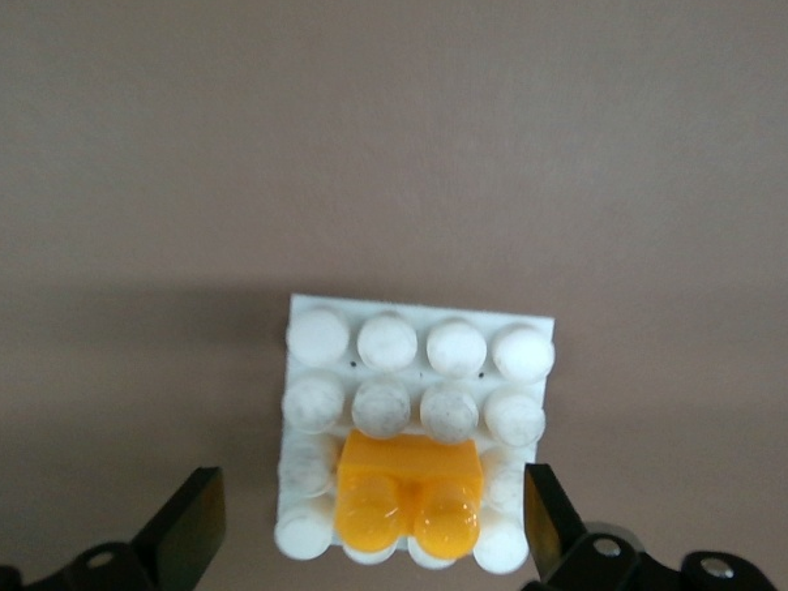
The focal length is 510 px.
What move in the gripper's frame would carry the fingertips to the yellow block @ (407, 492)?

1.0 centimetres right, 2.1 centimetres down, 2.8 centimetres forward

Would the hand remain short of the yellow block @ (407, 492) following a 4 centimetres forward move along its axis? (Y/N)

N

